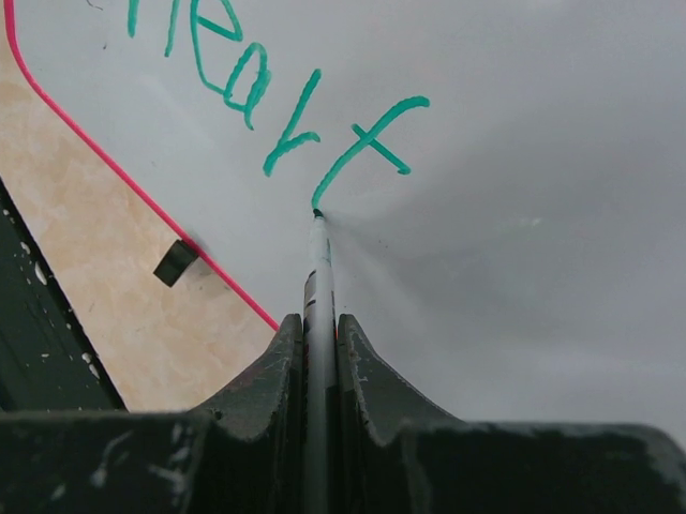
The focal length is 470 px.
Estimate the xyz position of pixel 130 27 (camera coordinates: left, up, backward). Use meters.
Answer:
(0.086, 0.093, -0.186)

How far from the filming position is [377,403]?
76 millimetres

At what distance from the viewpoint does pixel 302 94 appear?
17.2 centimetres

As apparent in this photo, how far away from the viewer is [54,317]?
0.281 m

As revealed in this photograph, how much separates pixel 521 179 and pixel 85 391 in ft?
0.912

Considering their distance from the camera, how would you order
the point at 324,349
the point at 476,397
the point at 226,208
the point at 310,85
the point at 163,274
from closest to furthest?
1. the point at 324,349
2. the point at 310,85
3. the point at 476,397
4. the point at 226,208
5. the point at 163,274

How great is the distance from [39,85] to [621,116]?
0.271 meters

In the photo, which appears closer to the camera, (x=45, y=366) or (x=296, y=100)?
(x=296, y=100)

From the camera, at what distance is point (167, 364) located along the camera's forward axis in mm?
284

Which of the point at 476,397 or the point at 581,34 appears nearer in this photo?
the point at 581,34

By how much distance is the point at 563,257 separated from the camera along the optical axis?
0.528 ft

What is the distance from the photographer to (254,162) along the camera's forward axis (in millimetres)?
201

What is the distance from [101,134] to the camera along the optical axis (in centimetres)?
24.1

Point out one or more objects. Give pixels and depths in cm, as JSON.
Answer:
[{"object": "marker", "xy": [318, 262], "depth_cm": 16.7}]

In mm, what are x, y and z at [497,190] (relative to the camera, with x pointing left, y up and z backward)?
(-53, 23, -160)

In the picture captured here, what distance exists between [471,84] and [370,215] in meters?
0.064

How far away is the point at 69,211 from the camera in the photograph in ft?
0.909

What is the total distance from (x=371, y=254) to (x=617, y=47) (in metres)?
0.112
